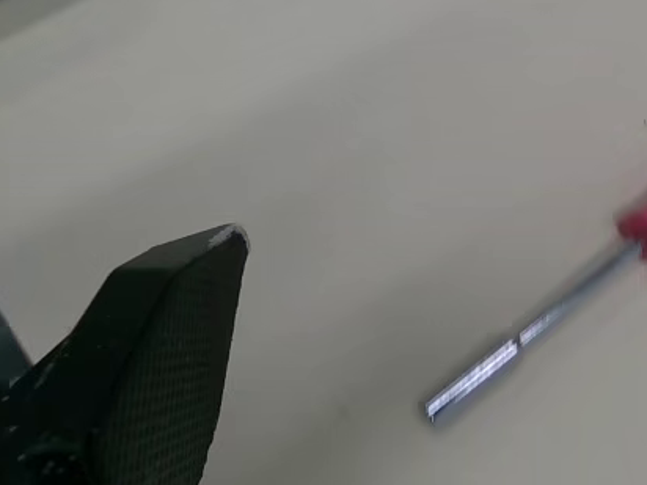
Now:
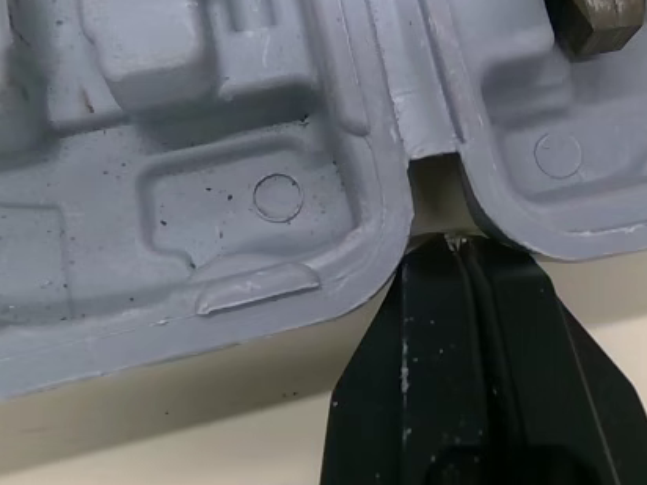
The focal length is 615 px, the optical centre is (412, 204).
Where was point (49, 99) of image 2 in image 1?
out of view
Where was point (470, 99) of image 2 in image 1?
out of view
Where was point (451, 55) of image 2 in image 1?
out of view
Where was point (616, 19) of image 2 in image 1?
out of view
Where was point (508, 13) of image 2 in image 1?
out of view
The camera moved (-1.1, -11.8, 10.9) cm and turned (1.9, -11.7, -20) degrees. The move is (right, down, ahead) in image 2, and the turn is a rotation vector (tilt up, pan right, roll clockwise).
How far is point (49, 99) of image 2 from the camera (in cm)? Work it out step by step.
In image 1: out of view, so can't triangulate
Estimated depth: about 9.6 cm
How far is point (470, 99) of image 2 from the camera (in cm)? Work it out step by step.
In image 1: out of view, so can't triangulate
Estimated depth: about 9.0 cm
